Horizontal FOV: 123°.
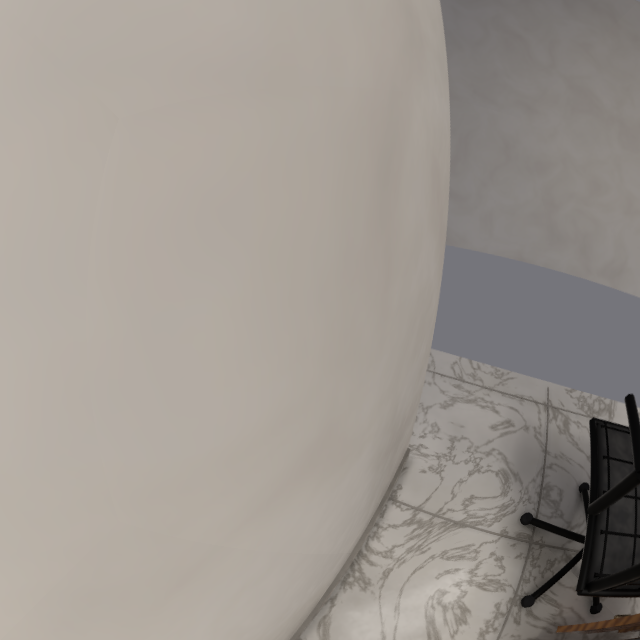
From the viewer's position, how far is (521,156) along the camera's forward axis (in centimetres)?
210.5

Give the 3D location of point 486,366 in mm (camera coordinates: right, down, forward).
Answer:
(1016, 284, 1607)

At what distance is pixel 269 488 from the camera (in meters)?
0.211

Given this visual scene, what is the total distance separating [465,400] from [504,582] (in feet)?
3.173

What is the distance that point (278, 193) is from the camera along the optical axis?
143 millimetres

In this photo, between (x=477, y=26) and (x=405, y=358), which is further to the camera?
(x=477, y=26)

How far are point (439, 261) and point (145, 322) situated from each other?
65.3 cm

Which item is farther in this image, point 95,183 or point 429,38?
point 429,38

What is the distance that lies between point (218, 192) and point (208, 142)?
22 mm

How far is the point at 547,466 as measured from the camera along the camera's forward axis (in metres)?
1.013

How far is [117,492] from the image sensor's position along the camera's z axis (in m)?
0.094

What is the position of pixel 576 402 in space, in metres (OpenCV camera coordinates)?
(1.511, 0.486, 1.246)

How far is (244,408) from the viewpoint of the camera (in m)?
0.162

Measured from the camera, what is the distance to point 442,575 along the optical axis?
2.496ft

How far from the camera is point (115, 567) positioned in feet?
0.293

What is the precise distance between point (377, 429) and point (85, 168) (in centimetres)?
52.4

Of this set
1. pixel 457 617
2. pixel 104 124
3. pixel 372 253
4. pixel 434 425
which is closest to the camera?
pixel 104 124

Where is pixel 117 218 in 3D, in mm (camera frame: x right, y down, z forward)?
(-67, -33, 78)

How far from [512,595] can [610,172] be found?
10.948ft

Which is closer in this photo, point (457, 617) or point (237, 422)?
point (237, 422)

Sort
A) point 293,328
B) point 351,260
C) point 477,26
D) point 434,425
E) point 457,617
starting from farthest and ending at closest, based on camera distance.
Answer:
point 477,26, point 434,425, point 457,617, point 351,260, point 293,328

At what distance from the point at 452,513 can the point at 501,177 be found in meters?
2.901

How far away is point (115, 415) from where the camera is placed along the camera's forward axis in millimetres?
92
